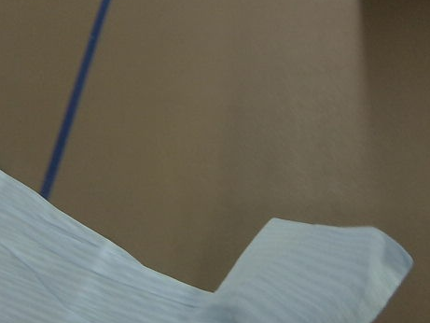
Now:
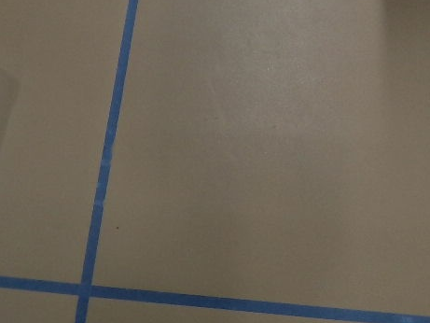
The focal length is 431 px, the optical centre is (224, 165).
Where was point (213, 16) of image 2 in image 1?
[171, 70]
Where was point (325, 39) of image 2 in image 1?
[296, 90]
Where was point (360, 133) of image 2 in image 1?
[339, 196]
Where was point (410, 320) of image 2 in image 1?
out of view
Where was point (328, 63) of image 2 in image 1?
[300, 116]
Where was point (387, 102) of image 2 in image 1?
[373, 158]
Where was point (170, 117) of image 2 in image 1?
[111, 179]
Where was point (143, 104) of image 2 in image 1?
[83, 164]
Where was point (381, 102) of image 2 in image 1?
[366, 158]
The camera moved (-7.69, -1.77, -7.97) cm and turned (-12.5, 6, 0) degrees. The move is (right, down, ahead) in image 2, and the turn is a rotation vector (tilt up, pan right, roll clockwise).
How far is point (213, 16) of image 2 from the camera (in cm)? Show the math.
In image 1: (171, 70)
Lens distortion: small
Without the rotation = (171, 70) rotated by (12.5, -6, 0) degrees = (118, -38)
Shift in x = 118 - 213 = -95 px
Pixels from centre = 118 - 224 = -106 px
Depth = (focal length · move right - pixels from centre · move ahead) / shift = (431 · (-7.69) - (-106) · (-7.97)) / (-95) = (-3314.39 - 844.82) / (-95) = -4159.21 / (-95) = 43.8 cm
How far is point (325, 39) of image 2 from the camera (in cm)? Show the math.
In image 1: (296, 90)
Lens distortion: small
Without the rotation = (296, 90) rotated by (12.5, -6, 0) degrees = (253, -11)
Shift in x = 253 - 325 = -72 px
Pixels from centre = 253 - 224 = 29 px
Depth = (focal length · move right - pixels from centre · move ahead) / shift = (431 · (-7.69) - 29 · (-7.97)) / (-72) = (-3314.39 - (-231.13)) / (-72) = -3083.26 / (-72) = 42.8 cm
